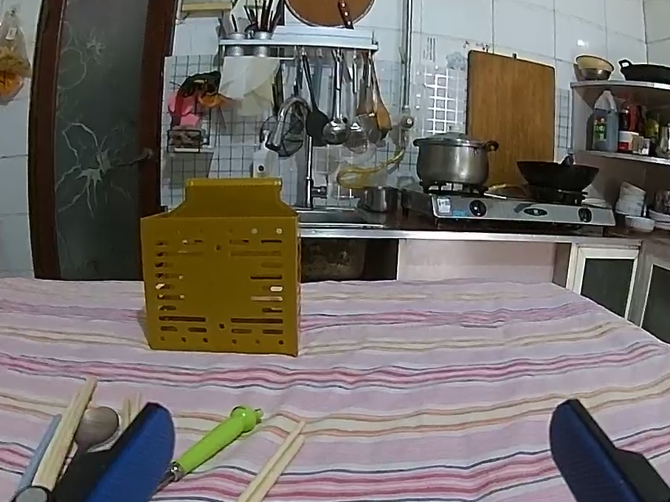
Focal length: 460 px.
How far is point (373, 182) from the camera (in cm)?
170.4
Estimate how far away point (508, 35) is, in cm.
170.4
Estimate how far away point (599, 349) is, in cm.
41.5
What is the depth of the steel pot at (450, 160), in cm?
149.5
